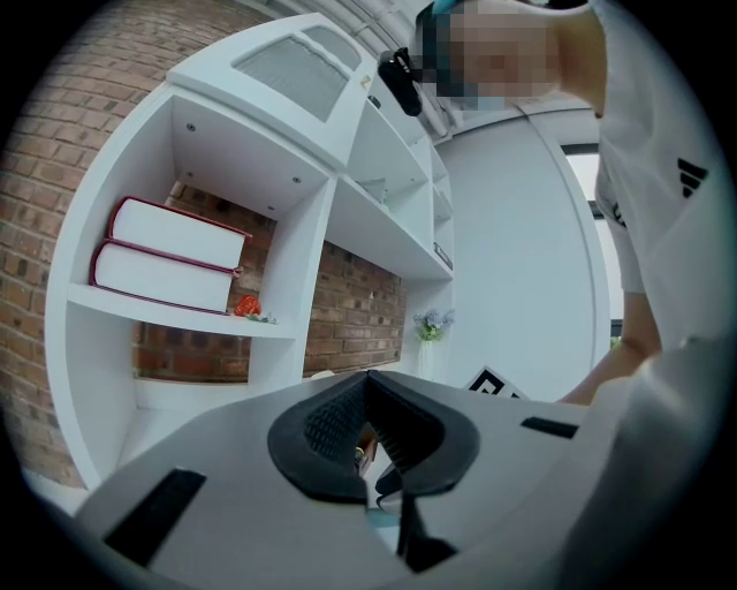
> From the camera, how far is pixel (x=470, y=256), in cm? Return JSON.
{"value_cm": 92.4}
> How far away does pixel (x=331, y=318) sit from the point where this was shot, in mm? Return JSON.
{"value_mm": 620}
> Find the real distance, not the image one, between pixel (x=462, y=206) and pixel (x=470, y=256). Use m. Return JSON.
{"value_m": 0.417}
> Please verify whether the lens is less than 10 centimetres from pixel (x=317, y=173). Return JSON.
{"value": false}
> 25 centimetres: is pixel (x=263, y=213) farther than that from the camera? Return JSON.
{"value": true}
